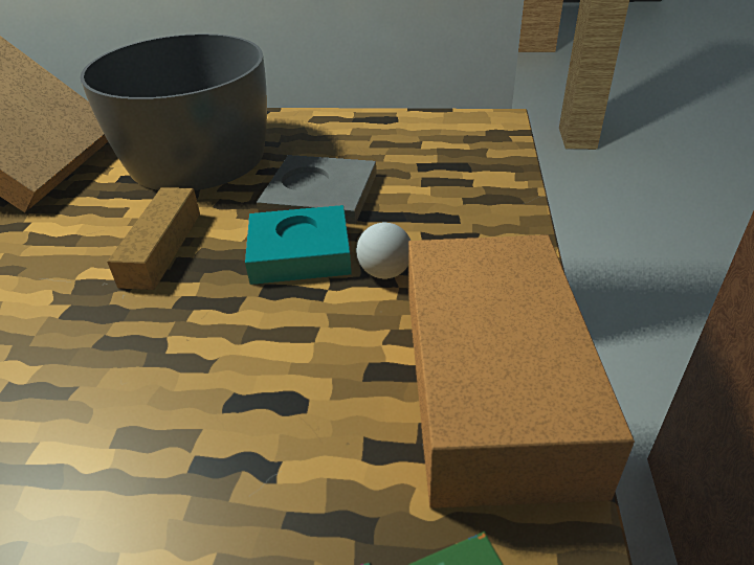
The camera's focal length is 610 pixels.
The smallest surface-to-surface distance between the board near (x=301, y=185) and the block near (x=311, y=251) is 0.4 centimetres.
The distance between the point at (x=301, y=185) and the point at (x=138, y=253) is 16.8 centimetres.
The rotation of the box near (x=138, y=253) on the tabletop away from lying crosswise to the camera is 84 degrees.
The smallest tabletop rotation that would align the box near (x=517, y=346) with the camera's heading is 0 degrees.
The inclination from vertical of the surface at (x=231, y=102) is 3 degrees.
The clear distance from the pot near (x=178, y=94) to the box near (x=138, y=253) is 3.0 centimetres.
